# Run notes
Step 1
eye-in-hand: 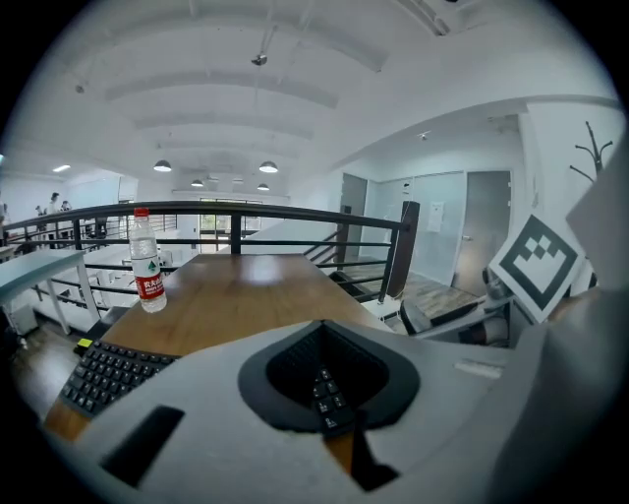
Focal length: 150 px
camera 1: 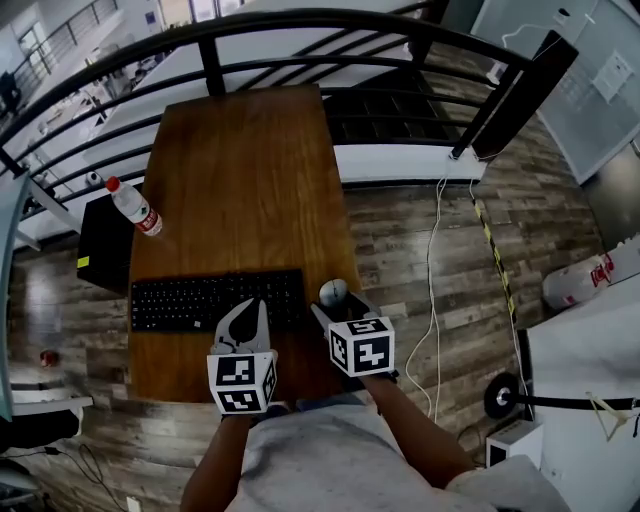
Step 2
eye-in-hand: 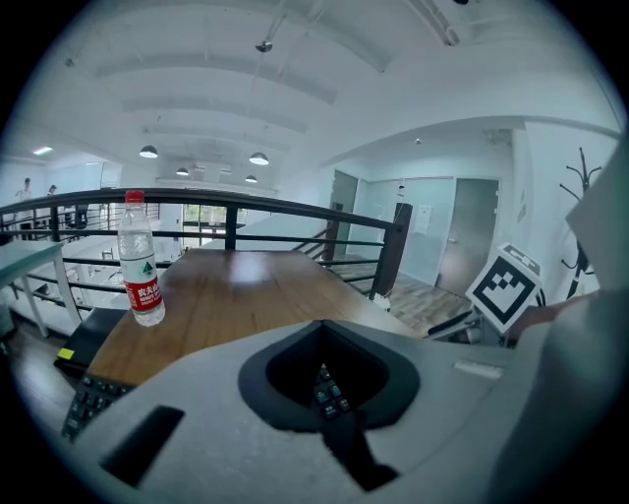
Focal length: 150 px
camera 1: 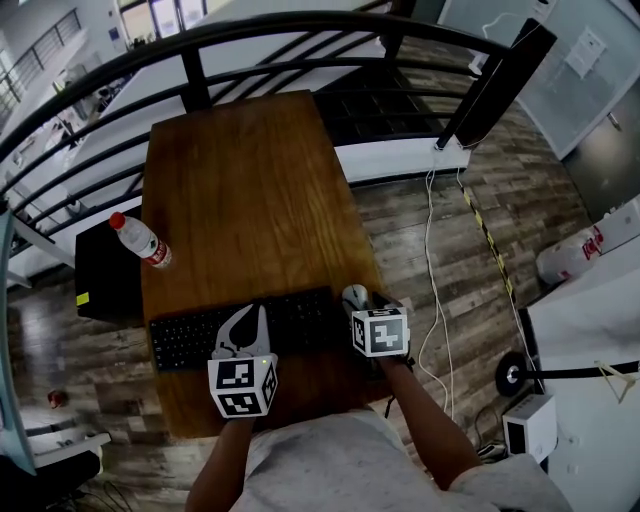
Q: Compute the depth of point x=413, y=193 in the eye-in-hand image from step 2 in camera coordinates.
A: 3.02 m
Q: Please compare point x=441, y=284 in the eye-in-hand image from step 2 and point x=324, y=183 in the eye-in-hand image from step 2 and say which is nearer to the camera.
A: point x=441, y=284 in the eye-in-hand image from step 2
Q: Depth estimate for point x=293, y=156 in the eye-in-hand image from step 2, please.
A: 4.36 m
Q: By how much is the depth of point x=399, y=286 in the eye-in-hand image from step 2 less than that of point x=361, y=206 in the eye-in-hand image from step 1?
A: 1.52 m
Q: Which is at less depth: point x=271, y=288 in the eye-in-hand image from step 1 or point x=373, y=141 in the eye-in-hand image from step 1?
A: point x=271, y=288 in the eye-in-hand image from step 1
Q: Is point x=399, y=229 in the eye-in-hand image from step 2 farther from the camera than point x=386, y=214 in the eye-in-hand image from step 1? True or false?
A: false
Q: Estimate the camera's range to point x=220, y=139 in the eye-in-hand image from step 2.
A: 3.52 m
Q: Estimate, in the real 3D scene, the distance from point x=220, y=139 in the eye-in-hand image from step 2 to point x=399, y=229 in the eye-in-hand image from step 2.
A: 5.47 m
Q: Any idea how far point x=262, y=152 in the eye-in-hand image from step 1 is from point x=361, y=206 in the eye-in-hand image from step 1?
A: 3.66 m
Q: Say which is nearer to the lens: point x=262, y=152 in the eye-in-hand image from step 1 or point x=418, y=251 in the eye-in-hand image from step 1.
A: point x=418, y=251 in the eye-in-hand image from step 1
